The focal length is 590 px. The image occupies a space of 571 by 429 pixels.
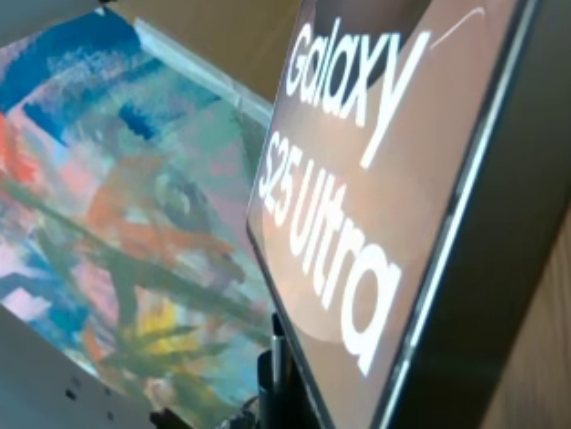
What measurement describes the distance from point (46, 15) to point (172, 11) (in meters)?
0.60

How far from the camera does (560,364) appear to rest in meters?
0.34

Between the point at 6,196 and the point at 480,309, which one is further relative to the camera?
the point at 6,196

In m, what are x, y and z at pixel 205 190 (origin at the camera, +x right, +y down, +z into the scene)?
(-0.133, -0.038, 0.975)

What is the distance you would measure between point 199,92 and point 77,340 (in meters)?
0.72

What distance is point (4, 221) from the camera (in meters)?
1.09

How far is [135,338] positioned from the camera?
126.5 cm

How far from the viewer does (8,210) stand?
1075 millimetres

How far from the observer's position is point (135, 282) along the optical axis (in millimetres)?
1147

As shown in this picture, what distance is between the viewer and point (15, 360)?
1.047 ft

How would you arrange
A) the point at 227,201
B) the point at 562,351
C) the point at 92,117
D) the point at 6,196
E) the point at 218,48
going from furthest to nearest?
the point at 6,196, the point at 227,201, the point at 92,117, the point at 218,48, the point at 562,351

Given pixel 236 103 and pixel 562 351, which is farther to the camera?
pixel 236 103

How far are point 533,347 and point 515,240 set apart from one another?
35.2cm

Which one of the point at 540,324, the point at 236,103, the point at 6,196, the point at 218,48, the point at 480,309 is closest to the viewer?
the point at 480,309

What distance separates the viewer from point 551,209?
0.05 meters

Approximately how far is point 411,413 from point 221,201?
944 mm

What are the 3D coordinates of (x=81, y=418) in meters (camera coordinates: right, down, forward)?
(-0.119, 0.119, 0.335)

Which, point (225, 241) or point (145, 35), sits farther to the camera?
point (225, 241)

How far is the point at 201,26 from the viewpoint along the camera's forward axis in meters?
0.79

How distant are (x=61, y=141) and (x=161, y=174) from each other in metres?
0.17

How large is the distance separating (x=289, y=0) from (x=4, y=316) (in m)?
0.56

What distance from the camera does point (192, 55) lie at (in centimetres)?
81.5

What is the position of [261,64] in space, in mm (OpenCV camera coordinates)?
(-33, -202, 810)
